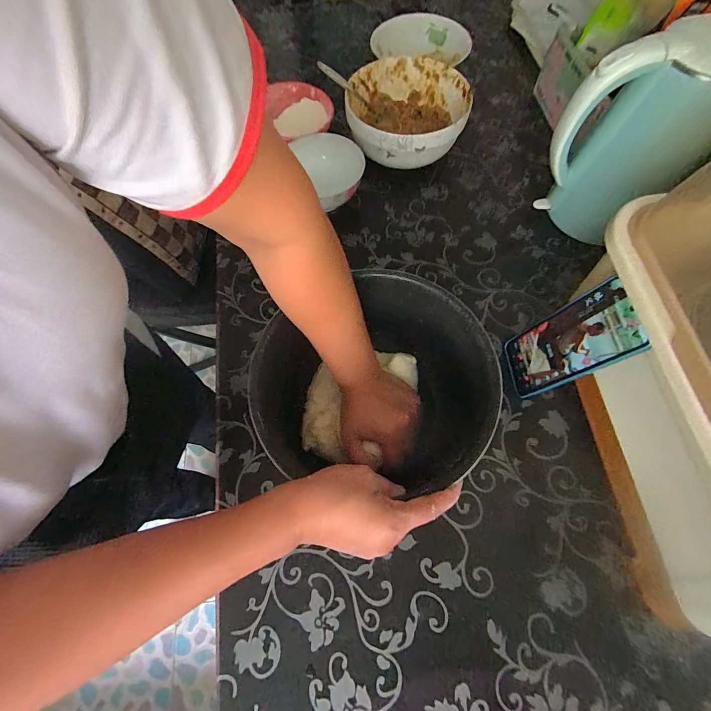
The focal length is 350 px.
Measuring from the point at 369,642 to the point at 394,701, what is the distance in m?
0.056

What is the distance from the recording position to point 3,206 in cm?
12.2

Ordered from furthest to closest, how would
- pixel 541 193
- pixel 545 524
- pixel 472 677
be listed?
1. pixel 541 193
2. pixel 545 524
3. pixel 472 677

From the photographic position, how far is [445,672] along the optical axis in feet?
1.210

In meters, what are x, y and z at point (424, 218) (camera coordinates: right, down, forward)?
(0.119, -0.237, 0.602)

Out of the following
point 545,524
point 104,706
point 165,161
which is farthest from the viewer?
point 104,706

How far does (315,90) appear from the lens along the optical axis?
0.671 m

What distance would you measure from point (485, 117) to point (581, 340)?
24.40 inches

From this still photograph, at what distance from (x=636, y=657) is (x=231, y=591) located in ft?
1.468

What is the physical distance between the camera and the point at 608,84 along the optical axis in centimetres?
41.9

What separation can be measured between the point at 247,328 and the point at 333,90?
56.7 centimetres

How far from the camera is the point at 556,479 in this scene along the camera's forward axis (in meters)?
0.440

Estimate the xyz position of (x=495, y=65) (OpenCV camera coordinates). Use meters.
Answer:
(0.355, -0.734, 0.882)

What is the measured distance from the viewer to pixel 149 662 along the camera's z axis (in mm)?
1045

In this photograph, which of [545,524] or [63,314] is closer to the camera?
[63,314]

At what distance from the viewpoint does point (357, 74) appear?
2.061 feet

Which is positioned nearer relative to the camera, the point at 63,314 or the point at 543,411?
the point at 63,314

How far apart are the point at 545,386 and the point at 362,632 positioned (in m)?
0.353

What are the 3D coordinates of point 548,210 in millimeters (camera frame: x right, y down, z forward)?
(330, -249, 596)

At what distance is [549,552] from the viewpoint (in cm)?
41.0

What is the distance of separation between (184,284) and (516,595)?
36.32 inches

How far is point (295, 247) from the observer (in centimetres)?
24.0

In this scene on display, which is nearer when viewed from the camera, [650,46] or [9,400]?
[9,400]
